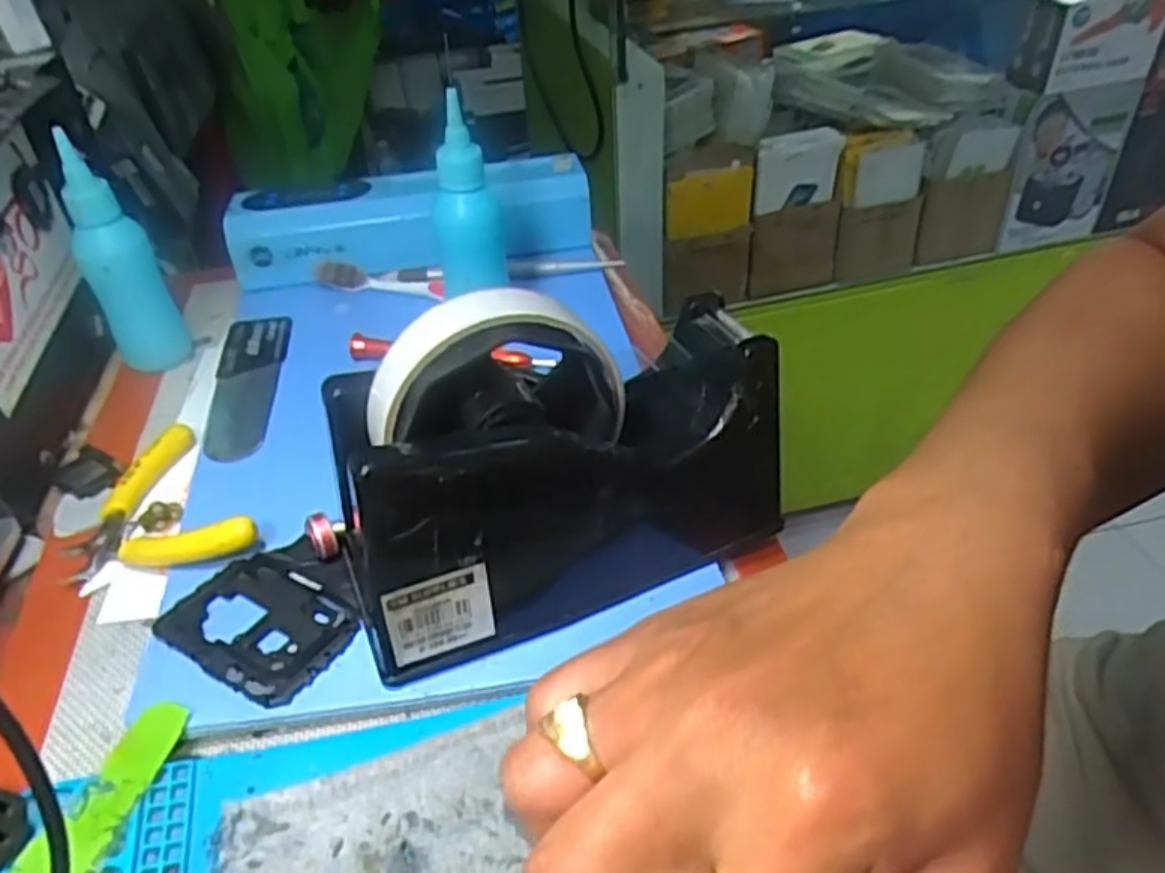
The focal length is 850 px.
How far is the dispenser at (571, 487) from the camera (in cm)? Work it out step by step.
Edge pixels: (308, 518), (782, 518)
True size: about 16.4 cm
Apparent size = 782 - 308 = 474 px
Distance from the camera = focal length * true size / apparent size = 850 * 16.4 / 474 = 29.4 cm
